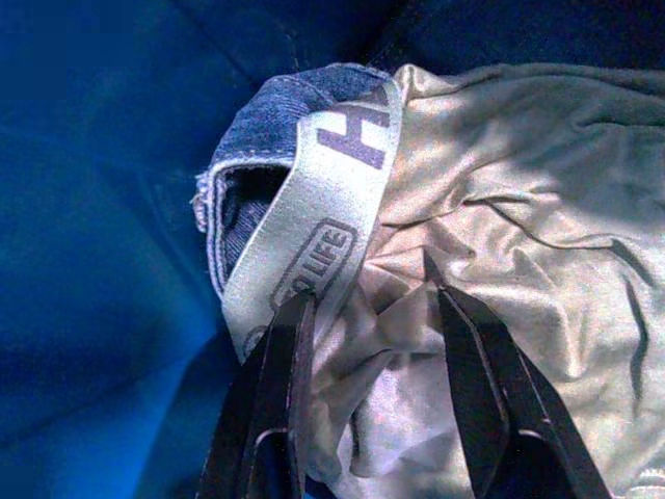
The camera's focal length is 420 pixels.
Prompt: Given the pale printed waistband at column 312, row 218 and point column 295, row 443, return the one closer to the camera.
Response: point column 295, row 443

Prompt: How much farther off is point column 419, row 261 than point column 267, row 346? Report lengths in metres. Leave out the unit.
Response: 0.05

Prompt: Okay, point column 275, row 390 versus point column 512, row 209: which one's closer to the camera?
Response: point column 275, row 390

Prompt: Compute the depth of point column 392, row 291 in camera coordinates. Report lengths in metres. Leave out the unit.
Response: 0.13

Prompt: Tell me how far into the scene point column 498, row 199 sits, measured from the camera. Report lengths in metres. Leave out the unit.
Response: 0.14

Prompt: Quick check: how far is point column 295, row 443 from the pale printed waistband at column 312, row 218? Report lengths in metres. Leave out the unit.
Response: 0.06

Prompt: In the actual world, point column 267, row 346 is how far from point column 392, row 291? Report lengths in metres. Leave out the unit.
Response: 0.05

